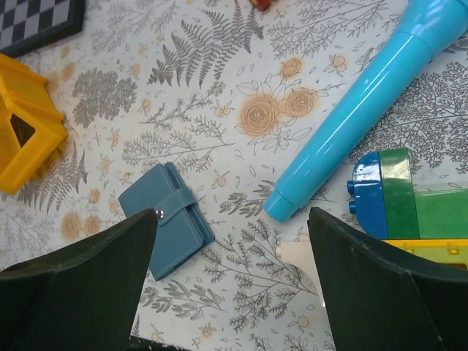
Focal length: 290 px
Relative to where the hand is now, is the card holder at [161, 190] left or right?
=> Left!
